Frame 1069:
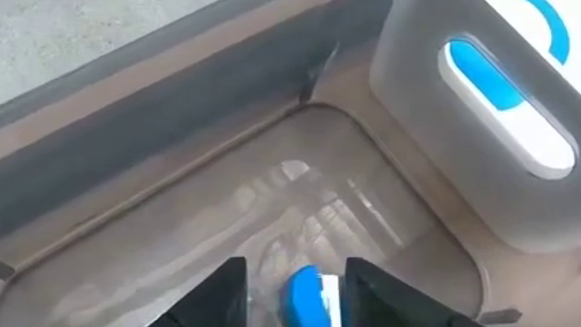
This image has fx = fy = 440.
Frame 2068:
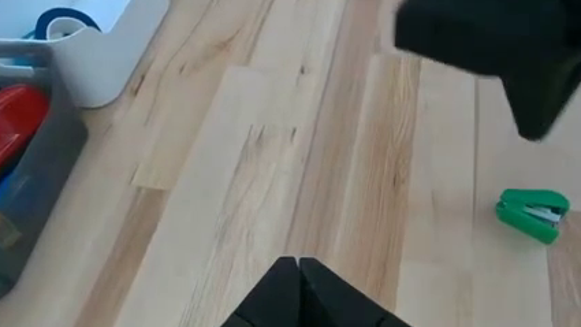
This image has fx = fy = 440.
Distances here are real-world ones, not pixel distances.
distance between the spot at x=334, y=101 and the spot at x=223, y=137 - 0.099 meters
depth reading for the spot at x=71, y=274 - 0.304 meters
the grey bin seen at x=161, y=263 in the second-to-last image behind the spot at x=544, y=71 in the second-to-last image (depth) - 0.033 meters
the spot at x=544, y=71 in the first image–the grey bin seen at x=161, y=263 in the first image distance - 0.145 meters
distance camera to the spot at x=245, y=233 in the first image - 0.180 meters
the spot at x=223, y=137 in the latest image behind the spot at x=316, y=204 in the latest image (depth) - 0.049 meters
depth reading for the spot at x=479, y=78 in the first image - 0.167 meters
